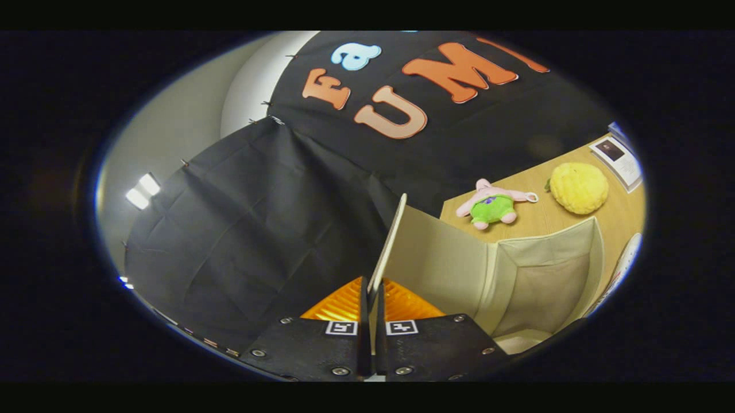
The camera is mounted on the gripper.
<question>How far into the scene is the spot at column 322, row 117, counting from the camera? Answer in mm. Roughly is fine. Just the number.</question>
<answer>801</answer>
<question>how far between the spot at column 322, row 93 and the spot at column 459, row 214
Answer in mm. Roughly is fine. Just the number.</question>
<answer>817</answer>
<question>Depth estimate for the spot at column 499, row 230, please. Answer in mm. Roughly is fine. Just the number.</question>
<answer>431</answer>
